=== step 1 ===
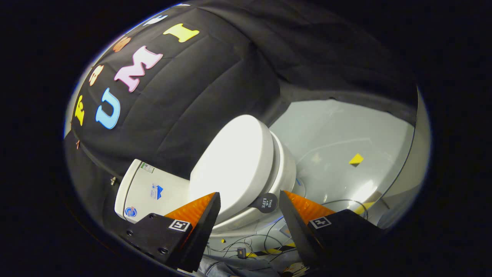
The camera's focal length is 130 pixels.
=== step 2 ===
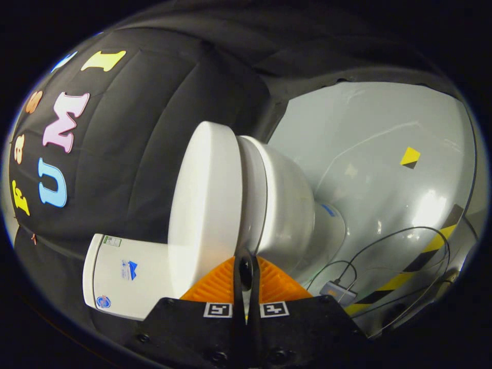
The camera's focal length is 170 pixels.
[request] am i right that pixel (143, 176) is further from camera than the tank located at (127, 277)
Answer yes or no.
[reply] yes
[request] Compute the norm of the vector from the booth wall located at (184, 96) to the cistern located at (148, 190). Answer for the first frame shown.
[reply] 65.9 centimetres
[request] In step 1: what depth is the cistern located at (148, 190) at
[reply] 34.6 centimetres
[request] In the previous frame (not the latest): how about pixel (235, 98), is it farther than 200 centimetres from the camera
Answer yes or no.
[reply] no
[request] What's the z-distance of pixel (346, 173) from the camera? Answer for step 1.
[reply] 39.7 centimetres
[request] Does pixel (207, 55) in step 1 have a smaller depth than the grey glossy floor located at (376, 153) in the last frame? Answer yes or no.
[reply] no
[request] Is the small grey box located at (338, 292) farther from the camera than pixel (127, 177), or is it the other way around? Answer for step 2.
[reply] pixel (127, 177)
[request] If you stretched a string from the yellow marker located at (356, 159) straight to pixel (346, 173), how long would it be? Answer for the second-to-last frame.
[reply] 8.3 centimetres
